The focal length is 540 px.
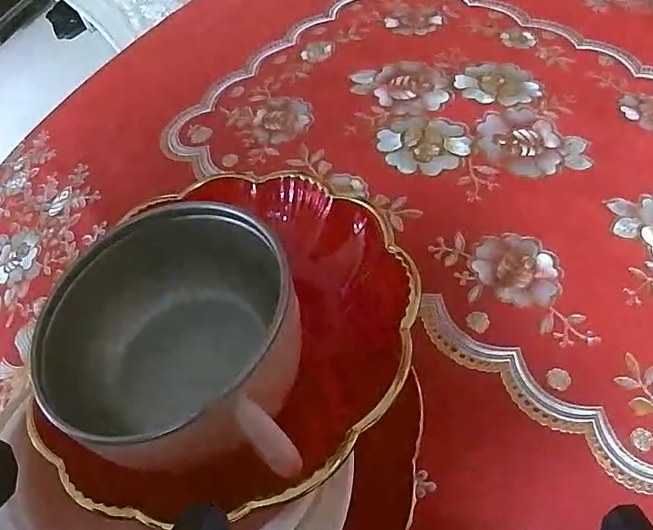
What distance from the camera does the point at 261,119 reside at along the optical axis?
0.373 m

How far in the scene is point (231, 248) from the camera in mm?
208

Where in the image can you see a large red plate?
(389, 529)

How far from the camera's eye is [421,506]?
8.57 inches

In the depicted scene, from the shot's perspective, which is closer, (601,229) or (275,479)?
(275,479)

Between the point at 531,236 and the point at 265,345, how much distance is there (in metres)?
0.179

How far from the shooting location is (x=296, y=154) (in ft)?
1.135

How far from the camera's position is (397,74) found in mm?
368

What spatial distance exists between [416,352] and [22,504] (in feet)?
0.620

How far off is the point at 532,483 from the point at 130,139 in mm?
372

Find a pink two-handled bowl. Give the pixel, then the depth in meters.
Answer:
[166, 338], 0.216 meters

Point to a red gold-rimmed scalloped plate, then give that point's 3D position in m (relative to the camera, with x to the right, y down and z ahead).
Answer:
[362, 302], at (0.013, 0.013, 0.193)

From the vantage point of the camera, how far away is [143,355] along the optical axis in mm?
214

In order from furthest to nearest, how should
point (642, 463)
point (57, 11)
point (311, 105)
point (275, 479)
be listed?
point (57, 11) > point (311, 105) > point (642, 463) > point (275, 479)

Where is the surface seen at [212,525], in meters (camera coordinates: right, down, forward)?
(-0.026, 0.053, 0.101)

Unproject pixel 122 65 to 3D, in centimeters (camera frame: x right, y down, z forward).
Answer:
(-20.3, -20.0, 47.7)

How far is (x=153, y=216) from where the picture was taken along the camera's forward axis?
0.681ft

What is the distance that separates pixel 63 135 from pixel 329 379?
393mm

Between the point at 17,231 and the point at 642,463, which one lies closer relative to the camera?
the point at 642,463

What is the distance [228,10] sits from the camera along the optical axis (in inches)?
18.97
